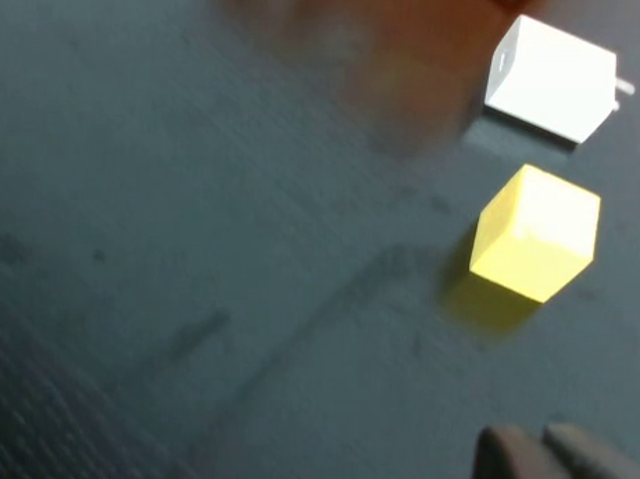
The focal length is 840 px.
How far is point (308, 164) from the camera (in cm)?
37.9
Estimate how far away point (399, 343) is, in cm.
33.9
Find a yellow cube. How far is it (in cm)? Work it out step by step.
Pixel: (536, 231)
Edge pixels: (512, 291), (562, 179)
Apparent size = √((562 - 512)² + (291 - 179)²) = 123 px
Real size ≈ 5.1 cm
Distance = focal length · real size / apparent size = 840 · 5.1 / 123 = 34.8 cm
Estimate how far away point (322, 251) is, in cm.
35.5
